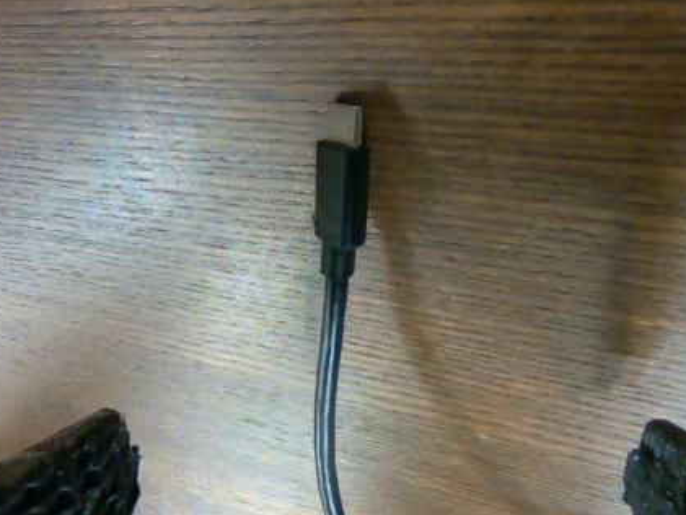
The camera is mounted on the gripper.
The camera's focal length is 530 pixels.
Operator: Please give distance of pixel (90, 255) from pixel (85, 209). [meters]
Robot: 0.016 m
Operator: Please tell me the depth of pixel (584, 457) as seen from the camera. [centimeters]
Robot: 11.5 cm
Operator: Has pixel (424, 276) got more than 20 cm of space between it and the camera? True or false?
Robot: False
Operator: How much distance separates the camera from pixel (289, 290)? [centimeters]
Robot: 12.6 cm
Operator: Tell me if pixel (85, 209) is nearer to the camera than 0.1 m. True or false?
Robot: False
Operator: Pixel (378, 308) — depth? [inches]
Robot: 4.6 in
